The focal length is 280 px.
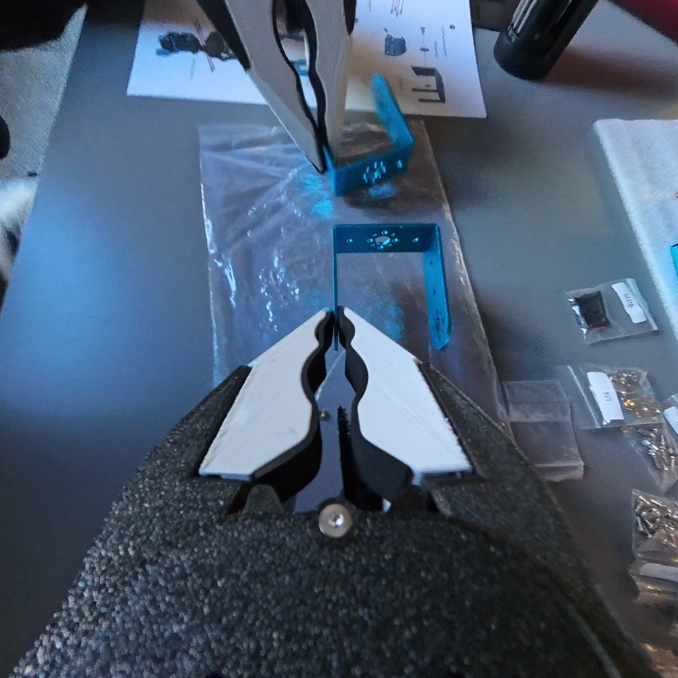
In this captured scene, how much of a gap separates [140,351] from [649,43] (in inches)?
20.87

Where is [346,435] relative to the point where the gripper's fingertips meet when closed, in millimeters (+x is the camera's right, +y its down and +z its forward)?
(5, 72, 15)

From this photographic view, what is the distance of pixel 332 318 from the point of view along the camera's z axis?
0.131 metres

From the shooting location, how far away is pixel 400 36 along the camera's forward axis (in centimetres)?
25.4

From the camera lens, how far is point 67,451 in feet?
0.508

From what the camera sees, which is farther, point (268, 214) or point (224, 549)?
point (268, 214)

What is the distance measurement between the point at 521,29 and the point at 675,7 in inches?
6.79

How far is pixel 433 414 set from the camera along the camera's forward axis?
0.253 ft

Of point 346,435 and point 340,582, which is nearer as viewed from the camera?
point 340,582

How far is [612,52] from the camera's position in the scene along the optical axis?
27.3 centimetres

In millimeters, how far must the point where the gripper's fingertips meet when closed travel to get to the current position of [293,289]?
50

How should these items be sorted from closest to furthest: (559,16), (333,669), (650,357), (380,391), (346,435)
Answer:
1. (333,669)
2. (380,391)
3. (346,435)
4. (650,357)
5. (559,16)

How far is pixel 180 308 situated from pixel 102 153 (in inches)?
5.30

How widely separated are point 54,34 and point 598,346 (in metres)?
0.496

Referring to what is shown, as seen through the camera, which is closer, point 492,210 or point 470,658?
point 470,658

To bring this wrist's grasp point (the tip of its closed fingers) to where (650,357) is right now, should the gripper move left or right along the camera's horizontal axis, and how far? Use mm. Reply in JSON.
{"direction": "right", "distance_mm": 214}

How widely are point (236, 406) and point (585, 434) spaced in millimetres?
211

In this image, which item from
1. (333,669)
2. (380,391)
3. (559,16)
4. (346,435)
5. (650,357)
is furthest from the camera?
(559,16)

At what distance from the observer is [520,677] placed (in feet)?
0.119

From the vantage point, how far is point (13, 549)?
0.467ft

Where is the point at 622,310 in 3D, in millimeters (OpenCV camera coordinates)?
(200, -20, 201)

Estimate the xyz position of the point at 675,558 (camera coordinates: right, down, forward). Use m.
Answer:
(0.191, 0.125, 0.162)

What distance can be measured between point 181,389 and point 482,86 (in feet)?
1.125

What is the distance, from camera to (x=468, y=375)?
0.182m

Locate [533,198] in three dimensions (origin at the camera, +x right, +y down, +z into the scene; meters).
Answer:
(0.152, -0.110, 0.222)

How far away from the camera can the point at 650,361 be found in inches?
7.63

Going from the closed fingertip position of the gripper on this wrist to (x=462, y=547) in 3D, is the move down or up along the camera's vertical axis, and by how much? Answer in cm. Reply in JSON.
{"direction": "down", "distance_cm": 5.0}
